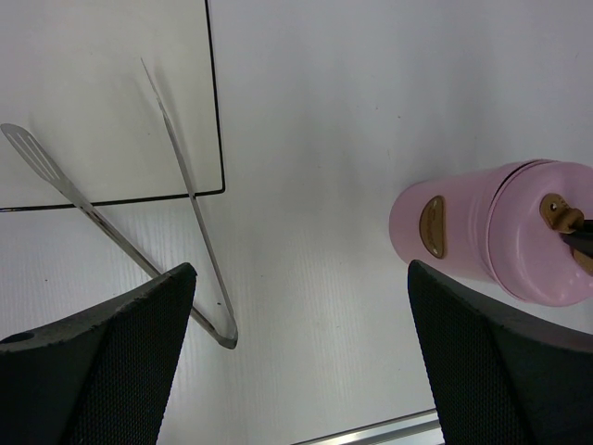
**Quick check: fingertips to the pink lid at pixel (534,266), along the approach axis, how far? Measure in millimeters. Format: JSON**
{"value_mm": 60}

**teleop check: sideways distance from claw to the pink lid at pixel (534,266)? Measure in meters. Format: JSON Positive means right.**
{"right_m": 0.169}

